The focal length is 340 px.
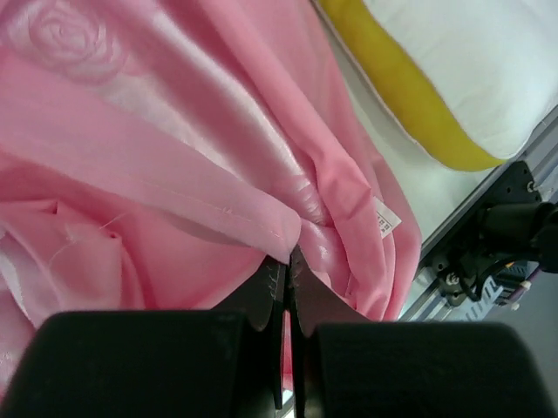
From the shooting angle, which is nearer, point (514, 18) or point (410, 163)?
point (514, 18)

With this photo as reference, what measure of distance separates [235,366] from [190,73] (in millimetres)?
191

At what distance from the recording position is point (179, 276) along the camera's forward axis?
20.0cm

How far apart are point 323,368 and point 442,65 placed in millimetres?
289

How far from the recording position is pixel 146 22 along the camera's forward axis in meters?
0.187

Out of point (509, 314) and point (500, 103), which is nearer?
point (500, 103)

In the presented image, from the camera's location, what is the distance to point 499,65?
269mm

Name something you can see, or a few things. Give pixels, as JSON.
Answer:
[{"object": "pink fabric", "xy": [272, 226]}]

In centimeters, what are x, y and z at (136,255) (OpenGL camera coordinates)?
(-8.7, -2.7, -20.0)

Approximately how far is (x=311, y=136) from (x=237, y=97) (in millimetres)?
50

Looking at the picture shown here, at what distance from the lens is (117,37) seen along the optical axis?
18.9 cm

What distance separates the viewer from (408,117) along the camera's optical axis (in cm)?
30.1

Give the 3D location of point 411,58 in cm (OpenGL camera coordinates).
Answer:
(10.0, 11.8, -26.3)

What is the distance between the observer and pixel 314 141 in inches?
8.26

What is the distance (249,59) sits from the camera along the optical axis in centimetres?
19.5

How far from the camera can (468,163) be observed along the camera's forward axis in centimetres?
30.6

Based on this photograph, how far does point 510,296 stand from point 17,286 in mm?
492

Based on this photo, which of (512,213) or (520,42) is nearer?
(520,42)
